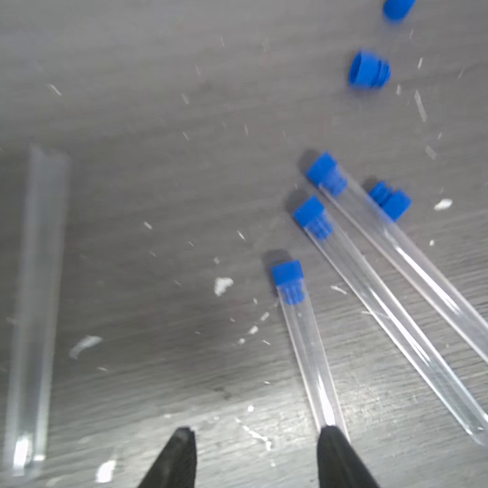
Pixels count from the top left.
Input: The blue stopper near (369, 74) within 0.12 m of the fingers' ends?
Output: No.
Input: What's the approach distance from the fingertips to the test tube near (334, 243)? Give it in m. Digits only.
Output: 0.100
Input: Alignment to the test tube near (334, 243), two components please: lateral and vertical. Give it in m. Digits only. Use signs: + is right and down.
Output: [0.048, -0.022]
